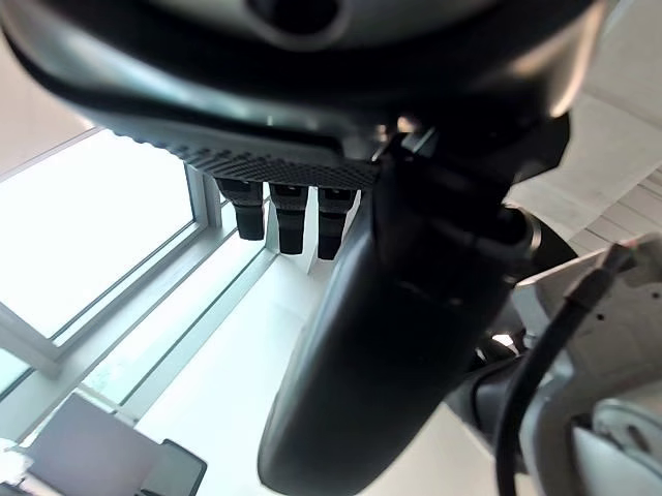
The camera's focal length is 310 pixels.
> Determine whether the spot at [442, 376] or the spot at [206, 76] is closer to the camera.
spot at [206, 76]
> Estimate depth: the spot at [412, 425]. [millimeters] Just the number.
75
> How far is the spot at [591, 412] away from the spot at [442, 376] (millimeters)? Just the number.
86
